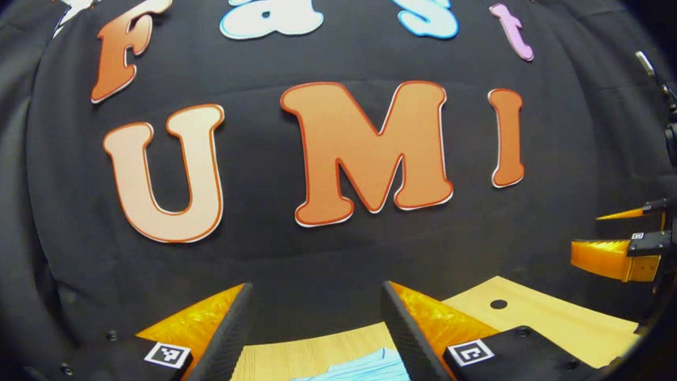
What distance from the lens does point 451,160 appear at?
55.1cm

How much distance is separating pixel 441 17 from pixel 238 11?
1.772ft

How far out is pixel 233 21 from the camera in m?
0.412

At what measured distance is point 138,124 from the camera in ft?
1.306

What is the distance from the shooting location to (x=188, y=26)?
0.393m

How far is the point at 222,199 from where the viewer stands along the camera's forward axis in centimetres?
45.3

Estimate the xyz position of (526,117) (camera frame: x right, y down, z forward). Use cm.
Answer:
(60.3, -25.5, 61.4)

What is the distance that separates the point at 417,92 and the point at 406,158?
175 mm

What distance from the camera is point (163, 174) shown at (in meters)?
0.424

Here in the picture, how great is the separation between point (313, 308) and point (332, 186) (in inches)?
12.66

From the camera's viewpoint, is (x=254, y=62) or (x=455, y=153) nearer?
(x=254, y=62)

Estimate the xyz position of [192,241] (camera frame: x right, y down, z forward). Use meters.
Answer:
(-0.292, 0.119, 0.444)

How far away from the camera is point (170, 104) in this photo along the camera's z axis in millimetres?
413

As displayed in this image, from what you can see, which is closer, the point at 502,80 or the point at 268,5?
the point at 268,5

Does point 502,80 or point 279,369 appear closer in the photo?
point 279,369

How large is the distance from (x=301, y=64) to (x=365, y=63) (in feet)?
0.455

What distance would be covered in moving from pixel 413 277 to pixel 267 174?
0.440 meters

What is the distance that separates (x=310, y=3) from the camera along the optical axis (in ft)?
1.456

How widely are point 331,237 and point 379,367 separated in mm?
361

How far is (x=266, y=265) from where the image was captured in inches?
19.14

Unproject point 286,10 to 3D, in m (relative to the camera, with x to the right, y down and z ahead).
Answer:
(-0.106, -0.464, 0.435)
